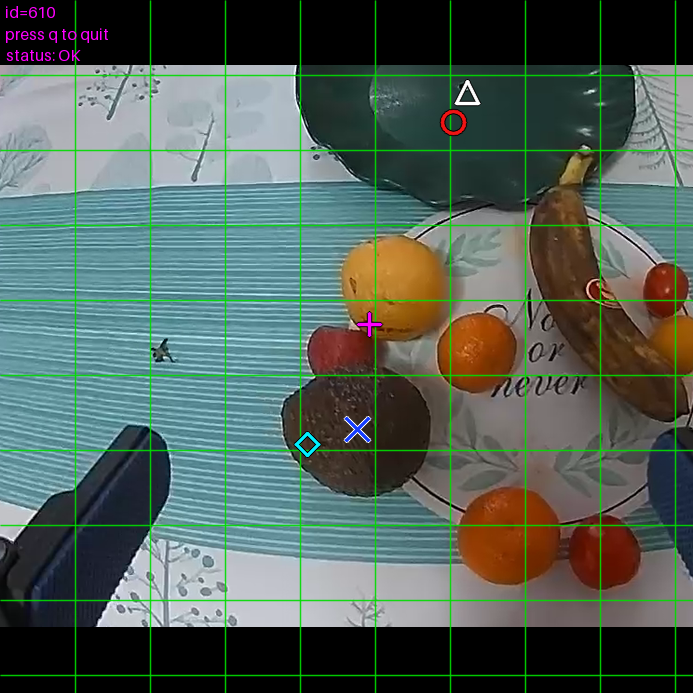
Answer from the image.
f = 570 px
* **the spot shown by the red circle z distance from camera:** 36.1 cm.
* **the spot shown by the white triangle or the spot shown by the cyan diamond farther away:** The spot shown by the white triangle.
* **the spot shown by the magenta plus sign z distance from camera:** 28.2 cm.
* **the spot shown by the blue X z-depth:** 23.9 cm.
